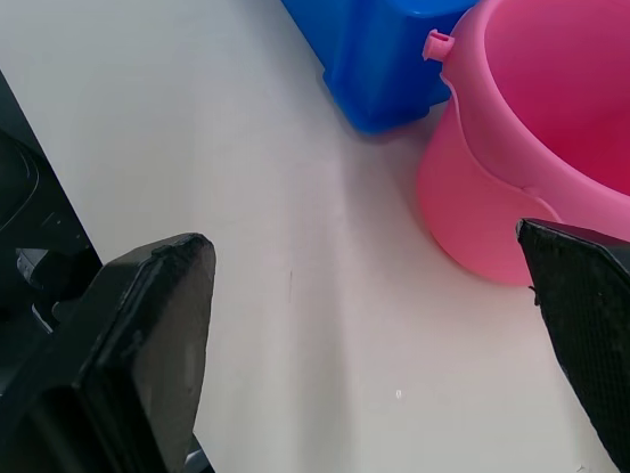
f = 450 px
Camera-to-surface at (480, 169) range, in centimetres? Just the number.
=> 15.8
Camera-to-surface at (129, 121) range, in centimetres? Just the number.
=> 22.6
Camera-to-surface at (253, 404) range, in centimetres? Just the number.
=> 18.2
